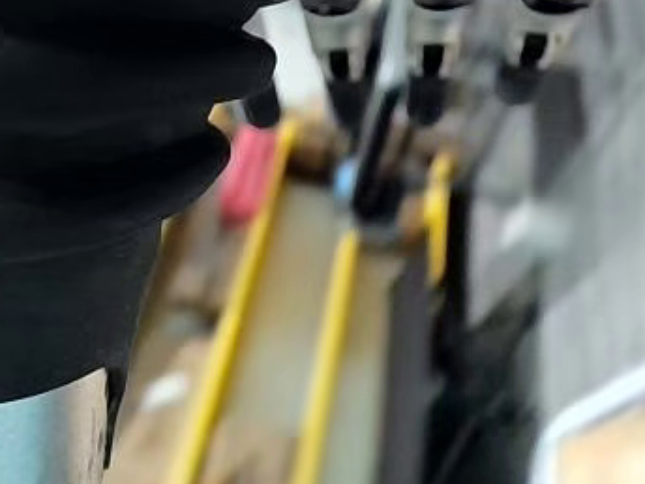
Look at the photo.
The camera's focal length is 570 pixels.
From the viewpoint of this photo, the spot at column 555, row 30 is 12.0 cm away.
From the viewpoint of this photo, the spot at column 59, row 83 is 4.7 cm away.
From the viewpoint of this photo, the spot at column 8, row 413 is 6.5 cm away.
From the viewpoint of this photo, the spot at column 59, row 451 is 7.2 cm away.
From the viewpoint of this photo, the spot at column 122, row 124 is 5.5 cm away.
